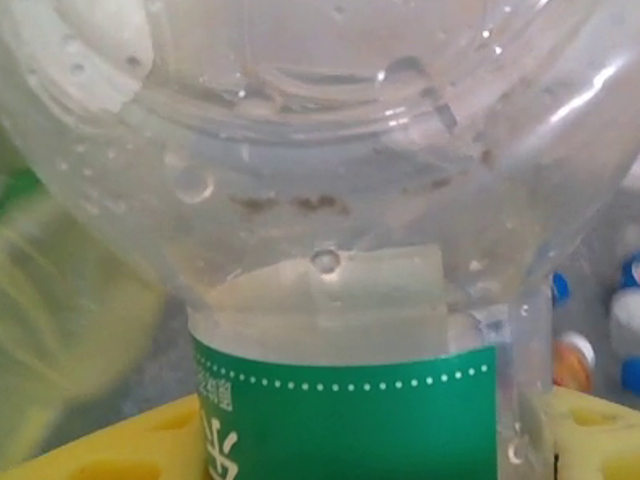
Depth of the green label at column 354, row 456 from the viewer? Measure in millimetres. Tell me briefly. Around 57 millimeters.
Is the camera closer to the point at column 201, row 456 than to the point at column 154, row 372? (yes/no) yes
Is the point at column 42, row 300 nearer to the point the photo was taken from than the point at column 535, row 475? (yes/no) no
Who is nearer to the camera, the point at column 601, row 461 or the point at column 183, row 342? Tell me briefly. The point at column 601, row 461 is closer.
From where this photo was taken, how far away is the point at column 21, row 274? Measure in millimetres. Tell me briefly. Its depth is about 167 millimeters.
How far would I have to move to get from the green label at column 354, row 456 to the point at column 201, row 456 in a straight line? Measure in millimetres. Tell me briefly. It comes to 26 millimeters.
